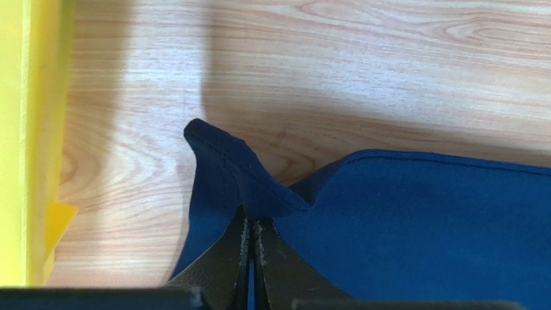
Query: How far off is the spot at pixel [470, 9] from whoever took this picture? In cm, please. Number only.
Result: 14.9
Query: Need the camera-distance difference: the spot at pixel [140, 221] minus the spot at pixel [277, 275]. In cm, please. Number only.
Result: 9.6
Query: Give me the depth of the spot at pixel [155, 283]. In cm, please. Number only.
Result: 19.7
